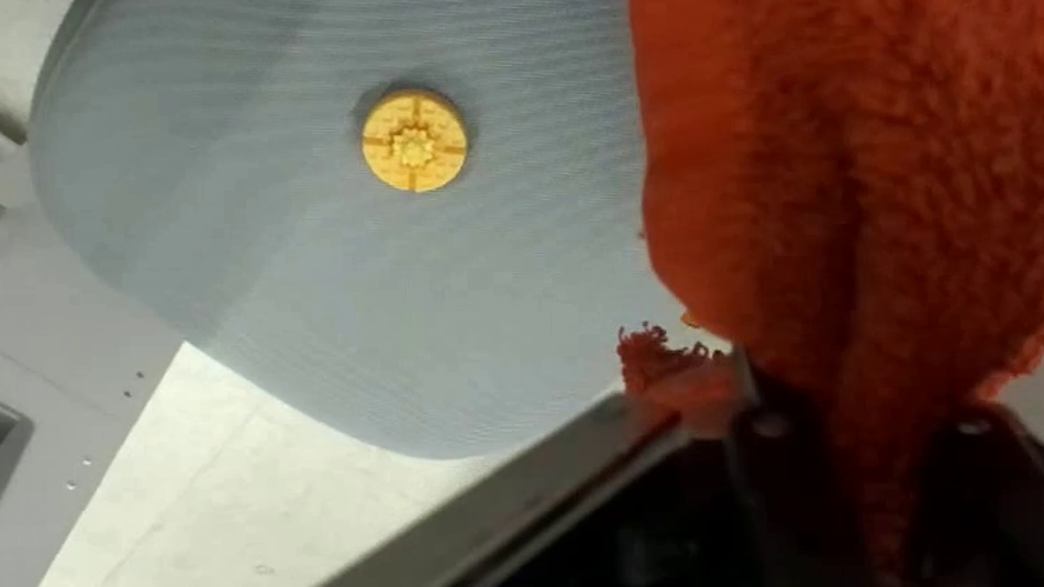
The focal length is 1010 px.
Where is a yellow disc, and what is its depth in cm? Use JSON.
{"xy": [414, 131], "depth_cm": 69.1}
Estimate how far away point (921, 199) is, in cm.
13.5
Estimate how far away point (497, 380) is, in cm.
81.9
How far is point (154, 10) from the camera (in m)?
0.659
